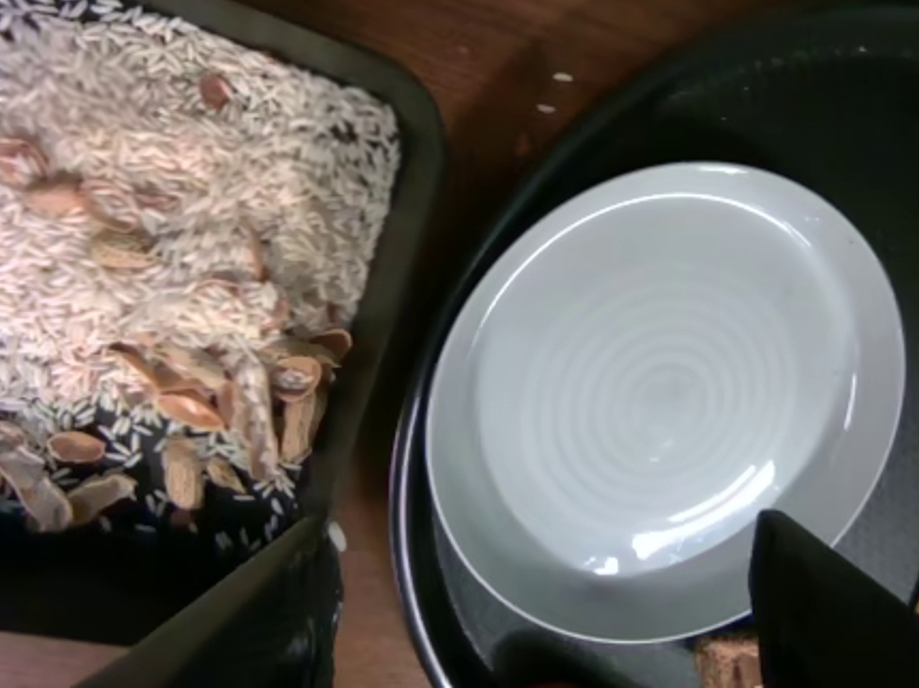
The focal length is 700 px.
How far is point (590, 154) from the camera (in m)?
0.236
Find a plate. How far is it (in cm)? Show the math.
Pixel: (670, 381)
Endpoints: (464, 563), (861, 239)
Apparent size = sqrt((861 - 464)**2 + (563 - 239)**2) = 512 px
Actual size ~ 19.4 cm
Distance from the camera = focal length * actual size / apparent size = 700 * 19.4 / 512 = 26.5 cm
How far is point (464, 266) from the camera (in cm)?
22.8
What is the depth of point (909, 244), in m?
0.284
